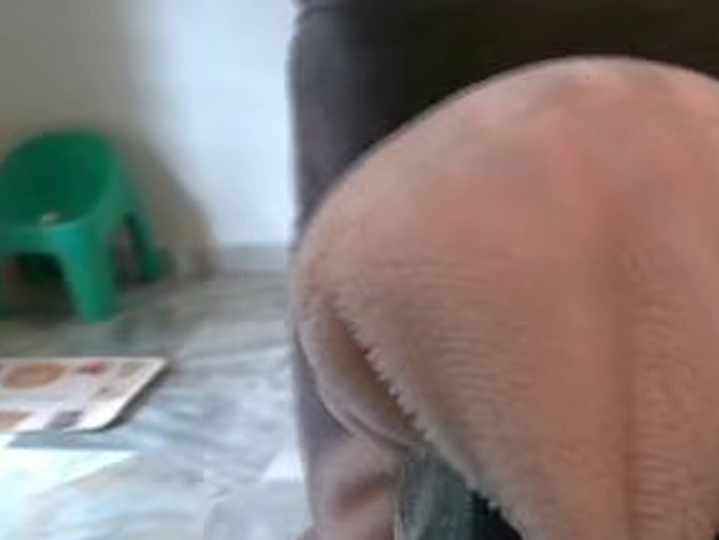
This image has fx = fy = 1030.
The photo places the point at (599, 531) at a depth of 5.8 centimeters.
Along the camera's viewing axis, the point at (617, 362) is 6.2 centimeters out.
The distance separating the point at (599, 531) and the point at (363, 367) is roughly 1.9 centimeters.
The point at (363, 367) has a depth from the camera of 6.7 centimeters.
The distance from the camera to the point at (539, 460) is 5.9 centimeters.
